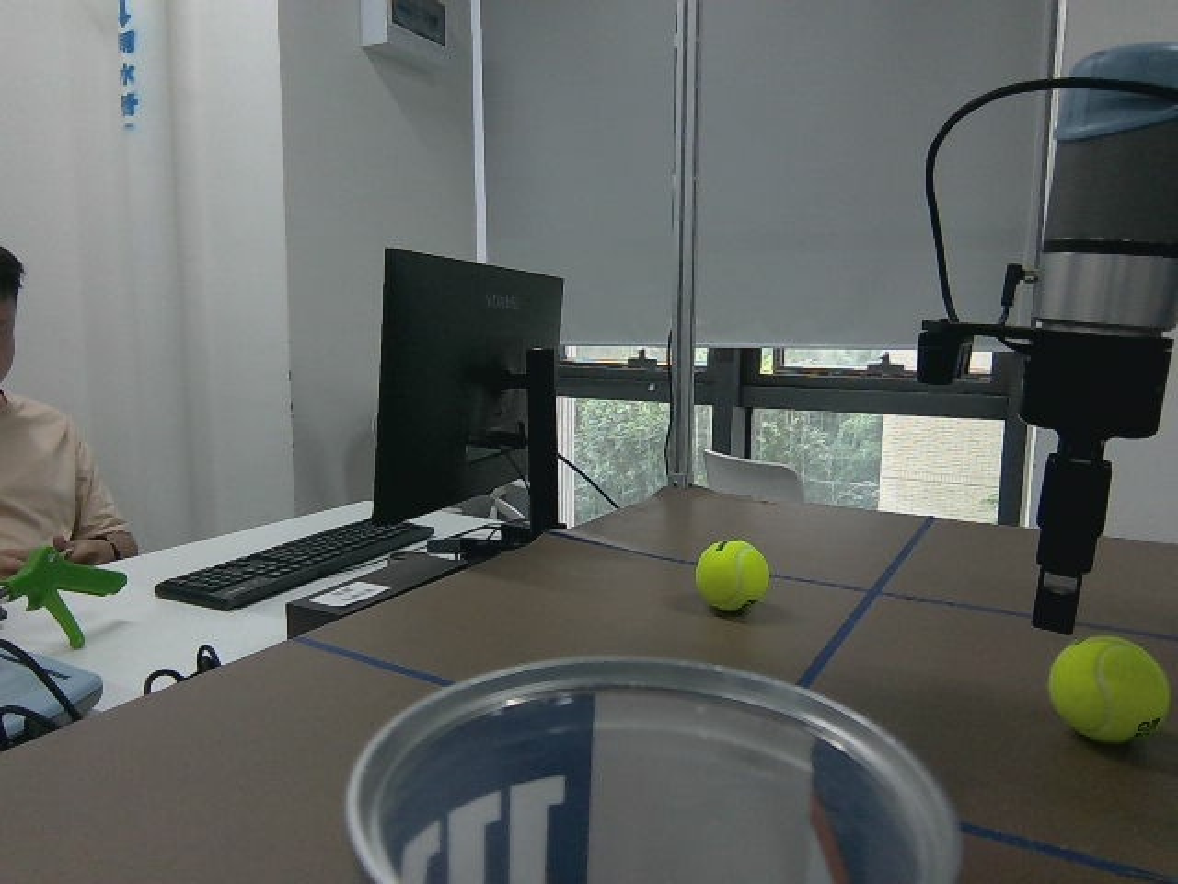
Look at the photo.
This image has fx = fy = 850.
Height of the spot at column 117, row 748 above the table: 0 cm
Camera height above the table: 27 cm
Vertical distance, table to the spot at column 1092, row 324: 27 cm
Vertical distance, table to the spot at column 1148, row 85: 39 cm
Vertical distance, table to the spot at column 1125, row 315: 28 cm
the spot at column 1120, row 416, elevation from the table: 22 cm
